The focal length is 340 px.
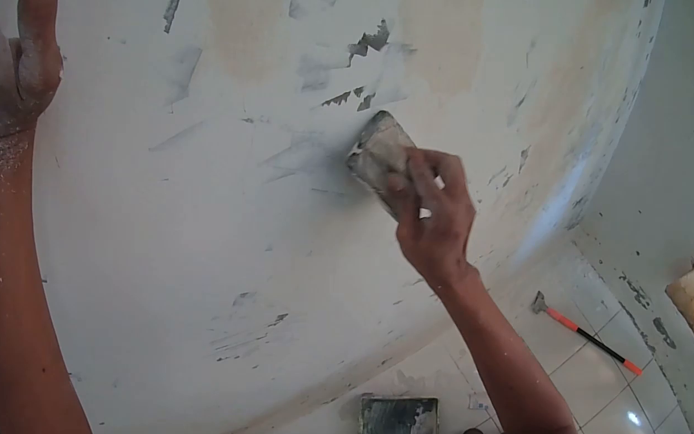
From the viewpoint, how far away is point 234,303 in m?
0.435

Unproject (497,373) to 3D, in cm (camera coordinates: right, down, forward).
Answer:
(16.7, 17.0, 32.2)

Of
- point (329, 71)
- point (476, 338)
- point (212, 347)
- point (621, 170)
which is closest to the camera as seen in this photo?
point (329, 71)

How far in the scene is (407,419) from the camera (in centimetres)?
122.5

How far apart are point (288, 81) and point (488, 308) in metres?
0.294

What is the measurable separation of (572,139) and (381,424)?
1257 millimetres

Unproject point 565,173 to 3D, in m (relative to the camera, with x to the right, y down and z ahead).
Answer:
(0.558, -0.126, 0.747)

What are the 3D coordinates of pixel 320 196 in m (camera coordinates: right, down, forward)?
(-0.029, -0.022, 0.376)

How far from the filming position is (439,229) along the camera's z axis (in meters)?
0.305

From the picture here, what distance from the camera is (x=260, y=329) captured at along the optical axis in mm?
542

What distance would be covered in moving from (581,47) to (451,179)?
14.26 inches

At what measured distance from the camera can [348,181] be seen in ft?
1.226

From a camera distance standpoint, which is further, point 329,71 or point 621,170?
point 621,170

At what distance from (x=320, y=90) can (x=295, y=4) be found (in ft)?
0.274

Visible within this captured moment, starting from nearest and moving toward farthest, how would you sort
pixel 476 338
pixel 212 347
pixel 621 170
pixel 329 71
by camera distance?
pixel 329 71 → pixel 476 338 → pixel 212 347 → pixel 621 170

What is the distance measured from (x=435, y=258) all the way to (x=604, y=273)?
1430mm

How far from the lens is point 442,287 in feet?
1.111

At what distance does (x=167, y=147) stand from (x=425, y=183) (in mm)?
228

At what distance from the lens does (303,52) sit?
0.805 feet

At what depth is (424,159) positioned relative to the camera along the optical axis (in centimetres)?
32.1

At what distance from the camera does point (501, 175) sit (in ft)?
1.869

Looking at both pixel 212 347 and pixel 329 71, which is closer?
pixel 329 71
